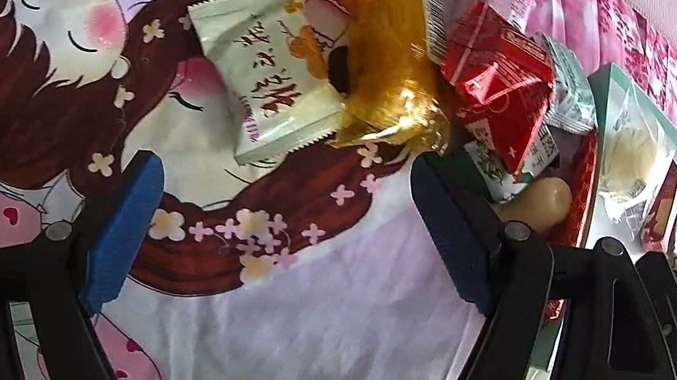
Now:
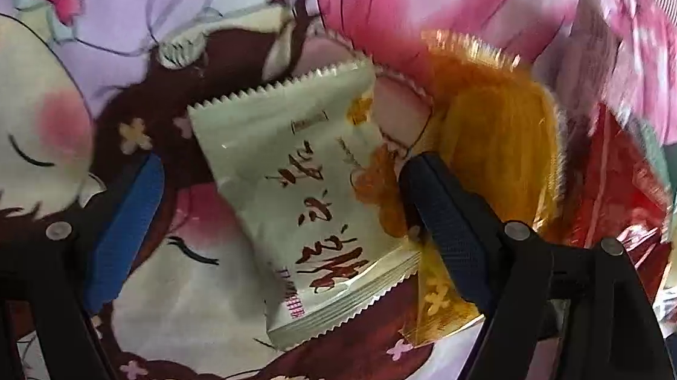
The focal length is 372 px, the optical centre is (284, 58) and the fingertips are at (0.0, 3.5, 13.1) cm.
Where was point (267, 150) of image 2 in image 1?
[235, 28]
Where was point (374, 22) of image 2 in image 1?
out of view
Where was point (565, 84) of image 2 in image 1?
[460, 3]
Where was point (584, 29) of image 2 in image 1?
out of view
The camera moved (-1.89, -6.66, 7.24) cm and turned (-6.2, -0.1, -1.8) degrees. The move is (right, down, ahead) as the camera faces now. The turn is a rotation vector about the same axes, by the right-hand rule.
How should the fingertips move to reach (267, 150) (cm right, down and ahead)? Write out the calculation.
In image 1: (235, 28)
Lens distortion: small
Corrected for the turn = (235, 28) rotated by (6.2, 0.1, 1.8) degrees = (237, -15)
Shift in y = -15 - 150 = -165 px
Pixels from centre = -15 - 58 = -73 px
Depth = (focal length · move down - pixels from centre · move ahead) / shift = (372 · (-6.66) - (-73) · 7.24) / (-165) = (-2477.52 - (-528.52)) / (-165) = -1949 / (-165) = 11.8 cm
Right of the camera = (x - centre x) · depth / focal length = (267 - 284) · 11.8 / 372 = -0.5 cm
Down from the camera = (y - centre y) · depth / focal length = (150 - 58) · 11.8 / 372 = 2.9 cm
Offset = (right, down, depth) - fingertips = (-0.5, 2.9, 11.8) - (0.0, 3.5, 13.1) = (-0.5, -0.6, -1.3) cm
Is that point where the fingertips would close? yes
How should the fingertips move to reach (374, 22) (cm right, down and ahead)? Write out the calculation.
In image 1: out of view, so can't triangulate
Estimated depth ≈ 14.6 cm
Right of the camera = (x - centre x) · depth / focal length = (374 - 284) · 14.6 / 372 = 3.5 cm
Down from the camera = (y - centre y) · depth / focal length = (22 - 58) · 14.6 / 372 = -1.4 cm
Offset = (right, down, depth) - fingertips = (3.5, -1.4, 14.6) - (0.0, 3.5, 13.1) = (3.5, -4.9, 1.5) cm
Is that point where the fingertips would close? no
